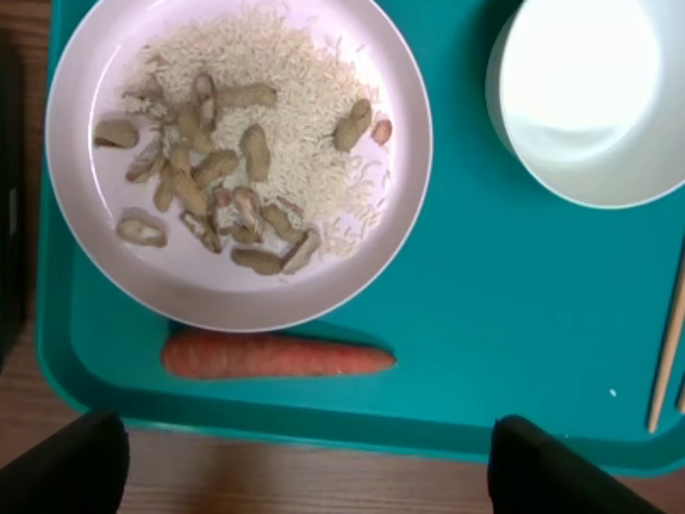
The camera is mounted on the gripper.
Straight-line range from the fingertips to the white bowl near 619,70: 28.0 cm.
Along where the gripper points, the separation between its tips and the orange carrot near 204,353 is 16.2 cm.
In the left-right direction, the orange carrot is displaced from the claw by 5.5 cm to the left.
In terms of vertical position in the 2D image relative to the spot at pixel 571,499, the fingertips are further up.
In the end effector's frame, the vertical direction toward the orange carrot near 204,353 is down.
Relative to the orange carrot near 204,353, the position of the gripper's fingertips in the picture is lower.
